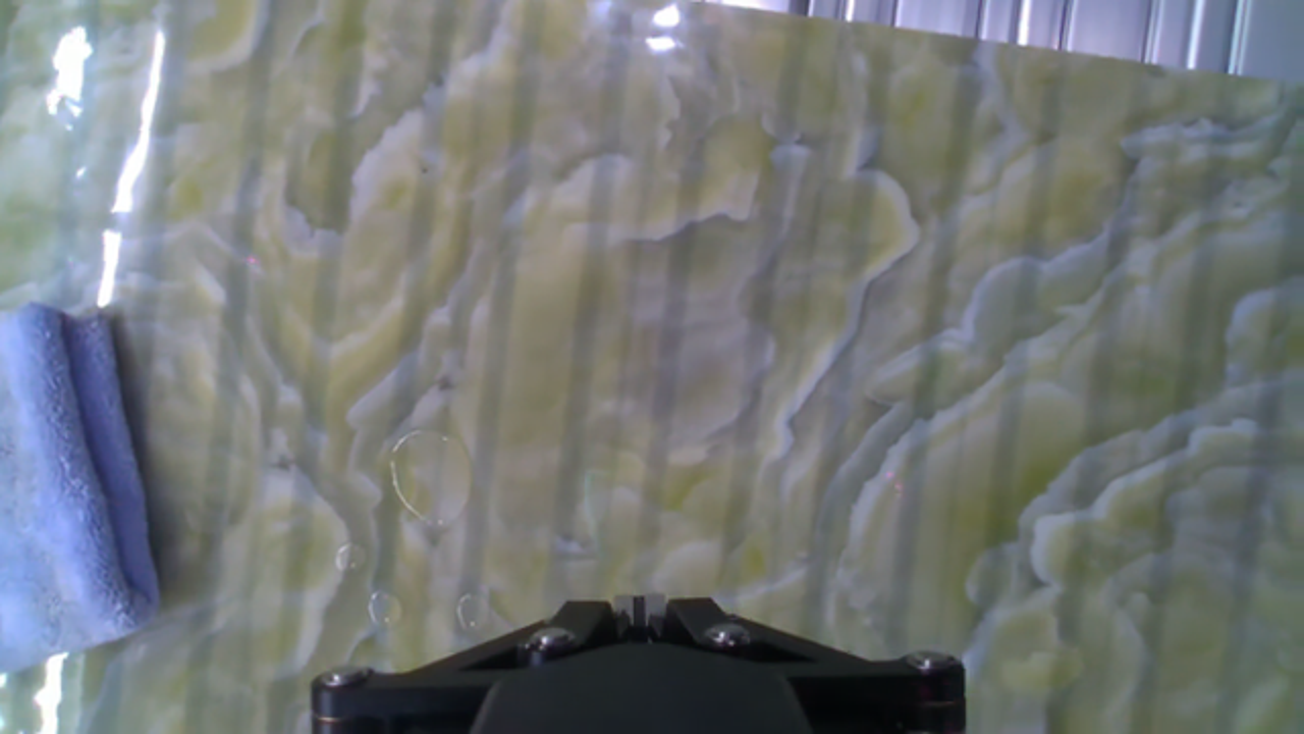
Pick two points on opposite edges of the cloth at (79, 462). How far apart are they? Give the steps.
Physical size ≈ 14.3 cm
Endpoints: (79, 319), (79, 649)
Size in the image = 649 - 319 = 330 px
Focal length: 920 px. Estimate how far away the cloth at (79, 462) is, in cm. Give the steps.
Distance = focal length × physical size / size in the image = 920 × 14.3 / 330 = 39.9 cm
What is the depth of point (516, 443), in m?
0.426
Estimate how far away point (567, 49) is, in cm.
42.2
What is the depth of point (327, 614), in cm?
42.6
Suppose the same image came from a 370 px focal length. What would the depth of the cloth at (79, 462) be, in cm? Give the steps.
Distance = focal length × physical size / size in the image = 370 × 14.3 / 330 = 16.0 cm
